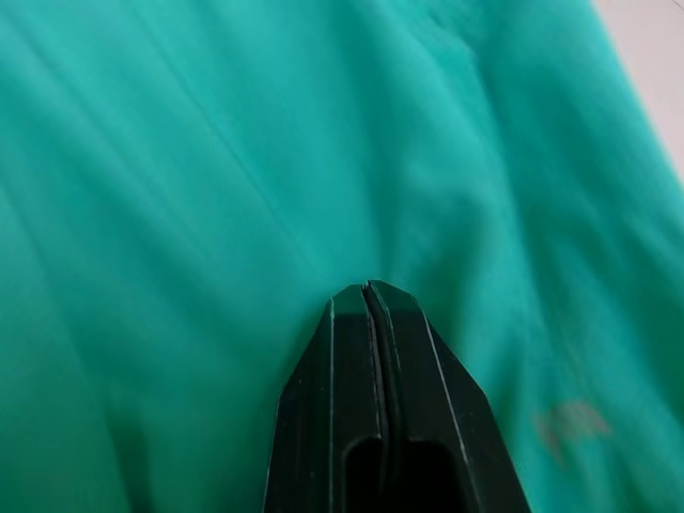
Report the depth value at the fabric at x=213, y=160. (in mm) No need to be exact.
roughly 94 millimeters
Depth of the spot at x=404, y=205 from the viewer in mm? No need to be exact.
roughly 96 millimeters
What's the distance from my viewpoint to the spot at x=44, y=167 in mm? No need to be exact.
roughly 86 millimeters
Tell me how far it is between the fabric at x=213, y=160 and the spot at x=404, y=205. (in mm) No need to be exact.
roughly 45 millimeters
